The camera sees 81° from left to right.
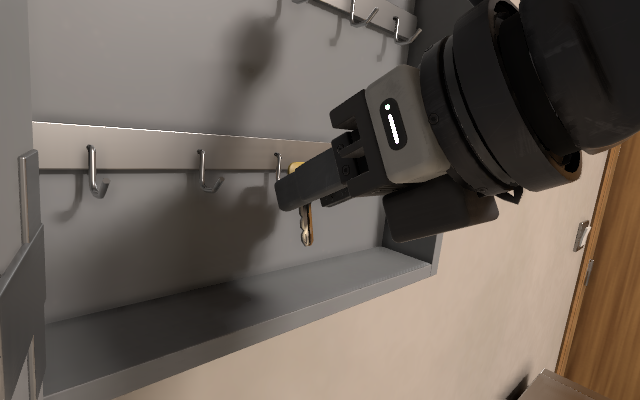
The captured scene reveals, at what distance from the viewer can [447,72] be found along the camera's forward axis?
12.2 cm

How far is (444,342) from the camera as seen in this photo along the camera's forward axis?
1.806 feet

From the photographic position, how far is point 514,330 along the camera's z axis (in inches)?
31.59

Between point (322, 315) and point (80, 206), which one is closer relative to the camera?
point (80, 206)

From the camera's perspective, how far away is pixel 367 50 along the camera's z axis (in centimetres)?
28.8

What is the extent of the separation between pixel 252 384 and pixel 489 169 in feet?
0.847

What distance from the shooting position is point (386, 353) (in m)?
0.437

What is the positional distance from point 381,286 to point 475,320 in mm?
436

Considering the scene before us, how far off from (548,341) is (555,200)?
507 millimetres

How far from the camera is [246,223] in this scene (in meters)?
0.242

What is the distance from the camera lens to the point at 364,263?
0.302 meters

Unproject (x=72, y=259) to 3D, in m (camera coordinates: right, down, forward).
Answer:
(-0.118, 0.028, 0.177)

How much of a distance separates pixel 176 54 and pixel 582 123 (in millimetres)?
179

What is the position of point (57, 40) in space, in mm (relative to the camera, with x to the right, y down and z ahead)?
(-110, -67, 157)

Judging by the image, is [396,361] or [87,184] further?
[396,361]

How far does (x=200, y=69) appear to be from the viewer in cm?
20.1

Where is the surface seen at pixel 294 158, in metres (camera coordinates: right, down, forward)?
(-0.017, -0.028, 0.253)

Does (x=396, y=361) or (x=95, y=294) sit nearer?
(x=95, y=294)

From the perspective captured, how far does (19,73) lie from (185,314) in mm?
146

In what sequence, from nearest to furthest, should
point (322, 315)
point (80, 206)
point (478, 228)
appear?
1. point (80, 206)
2. point (322, 315)
3. point (478, 228)

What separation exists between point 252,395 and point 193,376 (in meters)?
0.065

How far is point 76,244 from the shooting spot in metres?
0.177

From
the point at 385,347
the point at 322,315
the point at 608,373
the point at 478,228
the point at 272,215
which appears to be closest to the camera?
the point at 322,315
